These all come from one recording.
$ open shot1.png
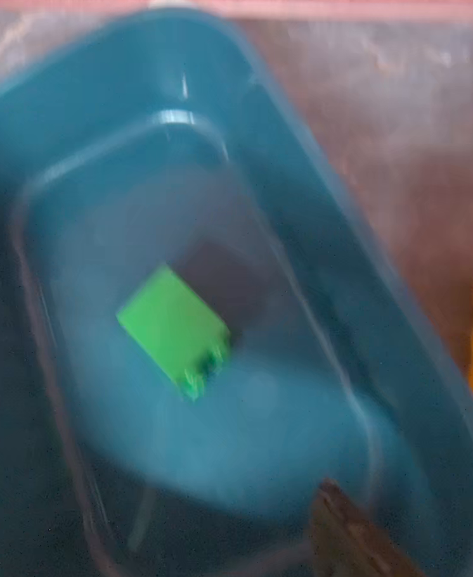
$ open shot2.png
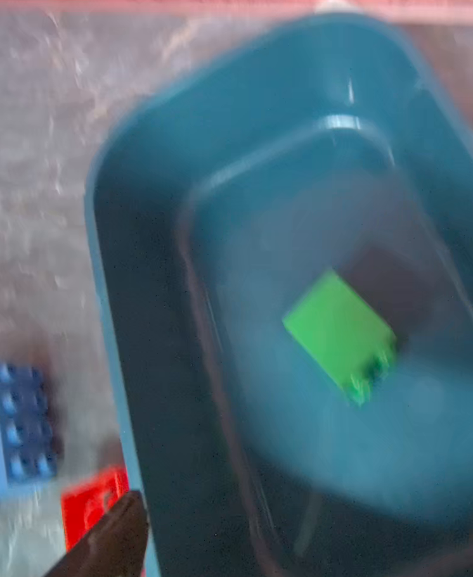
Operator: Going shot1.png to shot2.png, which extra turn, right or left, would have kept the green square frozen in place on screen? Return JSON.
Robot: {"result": "right"}
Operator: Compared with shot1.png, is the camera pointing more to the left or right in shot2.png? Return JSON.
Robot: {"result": "left"}
